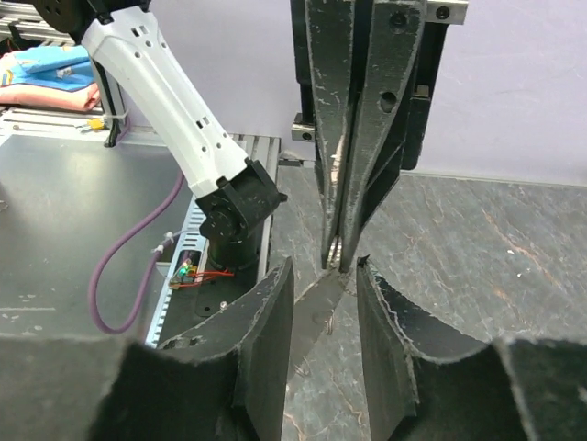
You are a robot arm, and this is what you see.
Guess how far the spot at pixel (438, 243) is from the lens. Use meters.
Somewhere near 0.609 m.
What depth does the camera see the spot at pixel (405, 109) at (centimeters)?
I'd say 19.9 cm.
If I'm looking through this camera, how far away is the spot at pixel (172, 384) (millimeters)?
Close to 45 mm.
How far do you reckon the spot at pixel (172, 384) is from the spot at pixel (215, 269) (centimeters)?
My estimate is 50.5 cm.
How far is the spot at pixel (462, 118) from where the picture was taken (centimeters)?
The depth is 73.8 cm.
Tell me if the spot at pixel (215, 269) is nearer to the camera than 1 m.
Yes.
